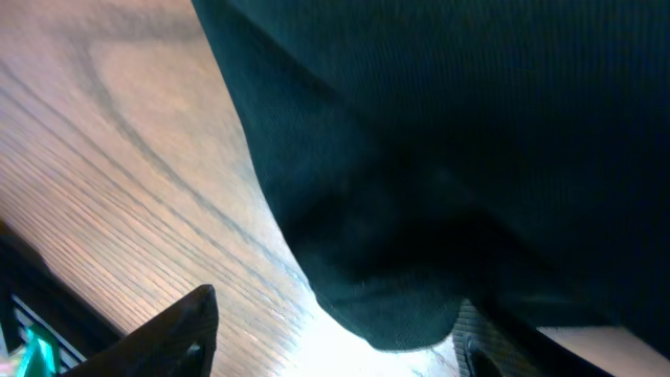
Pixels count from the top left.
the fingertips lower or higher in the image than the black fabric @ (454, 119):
lower
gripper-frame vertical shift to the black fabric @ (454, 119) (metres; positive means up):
0.052
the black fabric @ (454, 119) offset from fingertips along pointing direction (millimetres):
10
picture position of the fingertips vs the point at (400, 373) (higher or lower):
higher
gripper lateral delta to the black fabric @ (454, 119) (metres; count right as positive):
0.030
